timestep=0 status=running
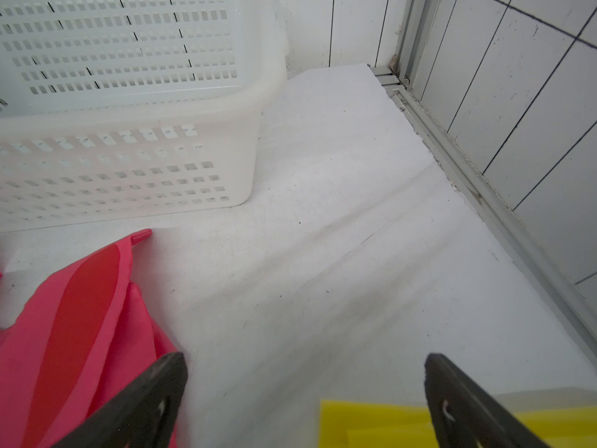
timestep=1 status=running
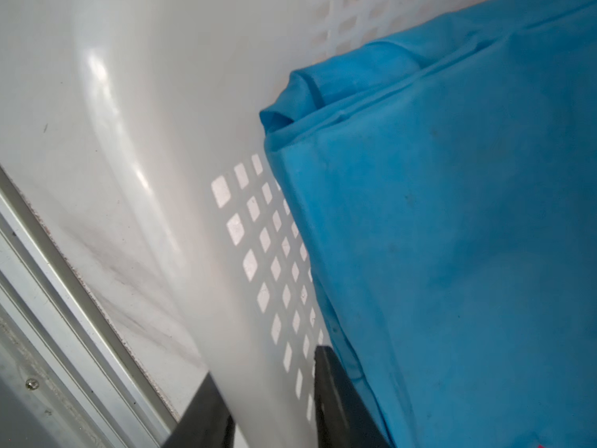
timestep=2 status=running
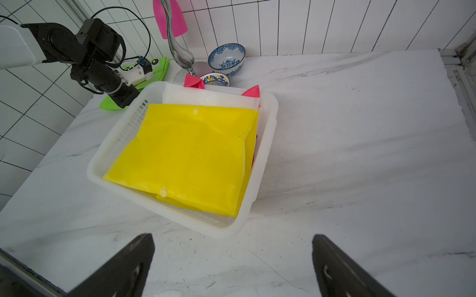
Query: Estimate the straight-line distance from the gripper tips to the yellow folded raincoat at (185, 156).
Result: 23.4 cm
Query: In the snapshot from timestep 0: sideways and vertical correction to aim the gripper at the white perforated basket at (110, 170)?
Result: 12.7 cm left / 4.4 cm up
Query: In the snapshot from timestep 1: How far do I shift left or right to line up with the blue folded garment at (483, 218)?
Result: 9.9 cm right
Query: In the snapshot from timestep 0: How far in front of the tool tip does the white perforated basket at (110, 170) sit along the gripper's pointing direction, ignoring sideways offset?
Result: 9.6 cm
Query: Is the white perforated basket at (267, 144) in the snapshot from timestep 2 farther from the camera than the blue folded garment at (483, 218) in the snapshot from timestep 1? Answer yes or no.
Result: yes
